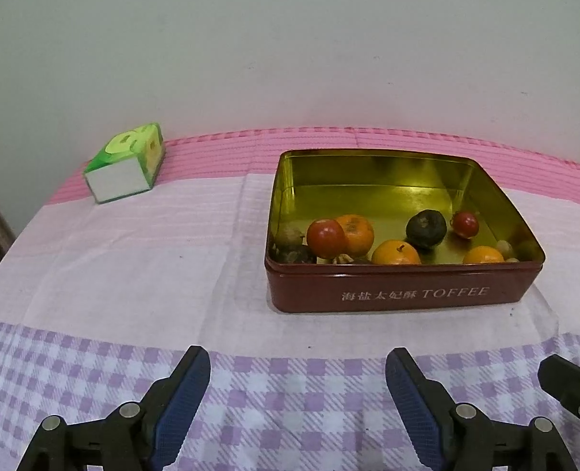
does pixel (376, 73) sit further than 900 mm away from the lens no
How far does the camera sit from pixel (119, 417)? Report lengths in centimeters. 6.1 cm
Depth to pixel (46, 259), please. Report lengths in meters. 0.295 m
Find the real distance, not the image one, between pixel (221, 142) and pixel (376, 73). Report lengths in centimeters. 27.9 cm
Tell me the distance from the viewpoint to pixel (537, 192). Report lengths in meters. 0.336 m
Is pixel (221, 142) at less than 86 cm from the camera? yes
